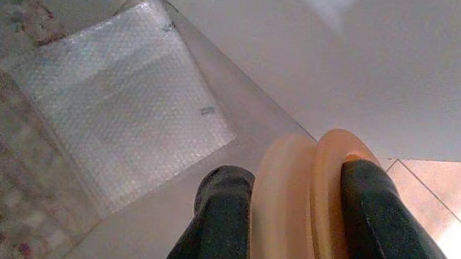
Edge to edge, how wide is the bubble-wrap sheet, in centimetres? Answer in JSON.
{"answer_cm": 26.1}
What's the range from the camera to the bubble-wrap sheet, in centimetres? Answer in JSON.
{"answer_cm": 56.8}
